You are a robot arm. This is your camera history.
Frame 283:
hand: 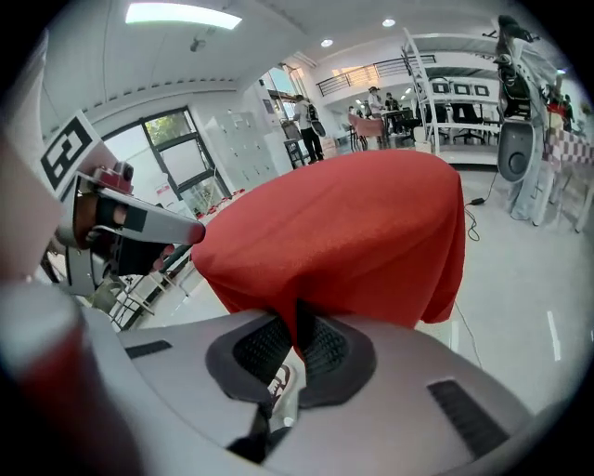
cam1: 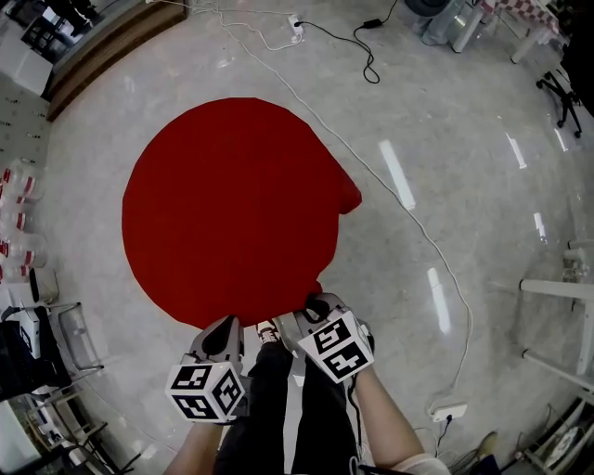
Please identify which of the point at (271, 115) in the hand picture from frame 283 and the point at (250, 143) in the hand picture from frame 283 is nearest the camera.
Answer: It looks like the point at (250, 143) in the hand picture from frame 283 is nearer.
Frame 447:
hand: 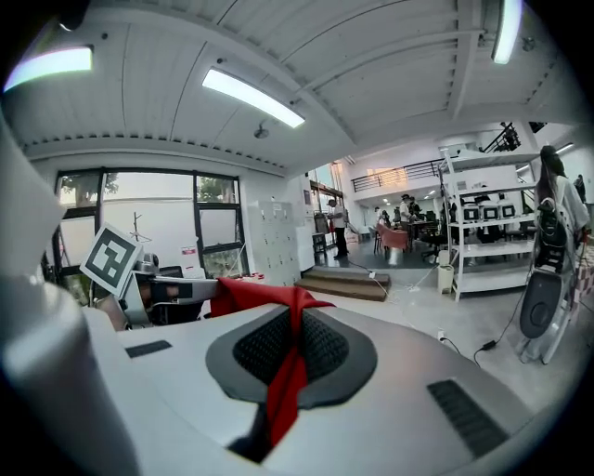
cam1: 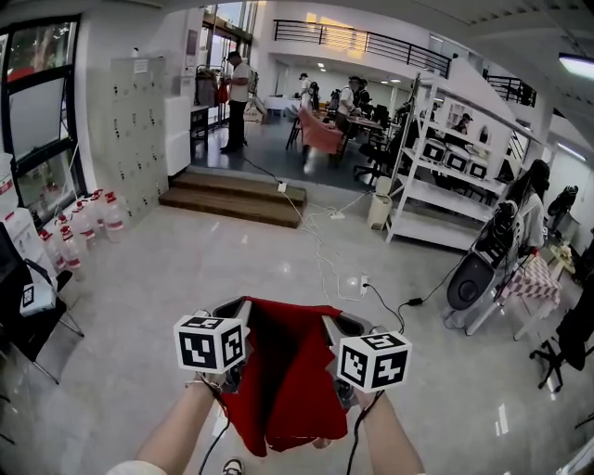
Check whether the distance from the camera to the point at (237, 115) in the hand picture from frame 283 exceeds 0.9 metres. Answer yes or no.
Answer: yes
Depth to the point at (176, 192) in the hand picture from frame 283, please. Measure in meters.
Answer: It's about 1.86 metres away.
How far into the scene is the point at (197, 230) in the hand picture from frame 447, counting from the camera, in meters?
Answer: Estimated at 2.13 metres.
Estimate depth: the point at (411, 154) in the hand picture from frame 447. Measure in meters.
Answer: It's about 3.21 metres away.
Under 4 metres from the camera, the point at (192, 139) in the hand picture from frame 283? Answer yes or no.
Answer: yes
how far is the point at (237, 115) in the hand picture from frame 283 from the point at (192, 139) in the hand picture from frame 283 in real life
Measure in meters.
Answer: Just about 0.97 metres.
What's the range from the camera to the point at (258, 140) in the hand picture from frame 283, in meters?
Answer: I'd say 2.33 metres.
